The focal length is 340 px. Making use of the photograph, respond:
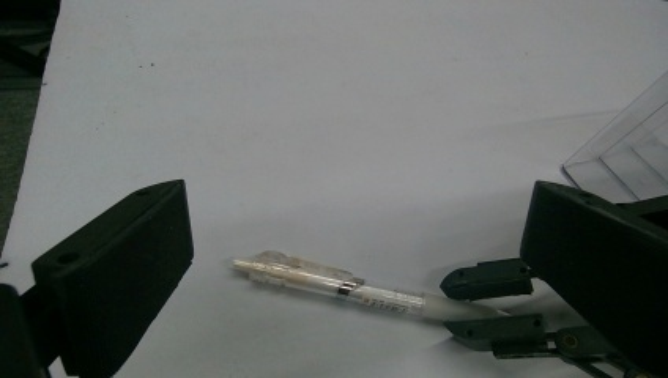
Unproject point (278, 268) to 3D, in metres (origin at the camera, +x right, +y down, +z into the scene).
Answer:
(-0.028, 0.040, 0.171)

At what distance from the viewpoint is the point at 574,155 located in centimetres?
25.0

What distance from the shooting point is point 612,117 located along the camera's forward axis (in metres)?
0.31

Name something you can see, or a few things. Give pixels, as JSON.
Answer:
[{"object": "clear divided box", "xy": [630, 150]}]

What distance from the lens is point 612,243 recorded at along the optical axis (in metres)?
0.07

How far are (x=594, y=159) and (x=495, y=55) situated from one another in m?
0.14

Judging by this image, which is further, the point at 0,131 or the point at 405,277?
the point at 0,131

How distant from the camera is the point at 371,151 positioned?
9.23 inches

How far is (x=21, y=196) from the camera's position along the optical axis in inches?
6.79

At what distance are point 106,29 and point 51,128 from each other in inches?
4.21

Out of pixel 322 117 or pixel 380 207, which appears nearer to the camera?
pixel 380 207

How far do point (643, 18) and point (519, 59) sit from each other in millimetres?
276

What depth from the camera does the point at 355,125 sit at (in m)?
0.25

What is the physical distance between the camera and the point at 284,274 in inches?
6.71

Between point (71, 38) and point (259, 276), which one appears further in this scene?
point (71, 38)

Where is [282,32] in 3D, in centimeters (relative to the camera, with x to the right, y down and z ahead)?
(-4.5, -13.8, 29.9)

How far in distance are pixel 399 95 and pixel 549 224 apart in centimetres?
20.7

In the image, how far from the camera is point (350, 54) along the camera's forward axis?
0.30 m
